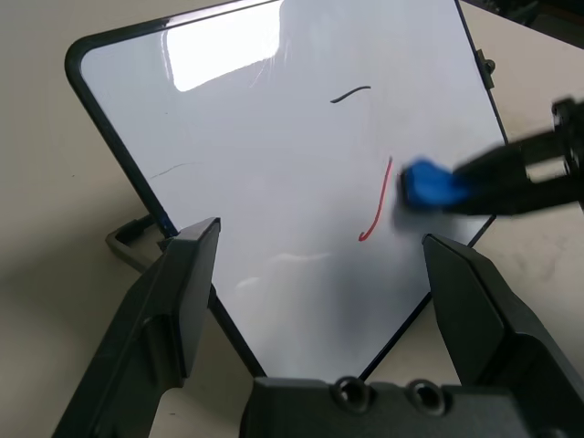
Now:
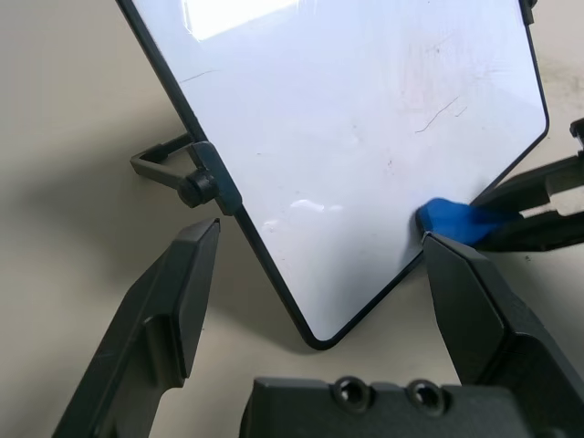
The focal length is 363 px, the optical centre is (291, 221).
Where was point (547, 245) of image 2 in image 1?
moved
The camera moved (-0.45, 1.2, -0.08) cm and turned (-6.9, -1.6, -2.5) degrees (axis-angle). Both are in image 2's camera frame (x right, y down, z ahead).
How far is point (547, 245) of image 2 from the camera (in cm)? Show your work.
In image 1: it moved, so can't triangulate
Depth ≈ 19.8 cm
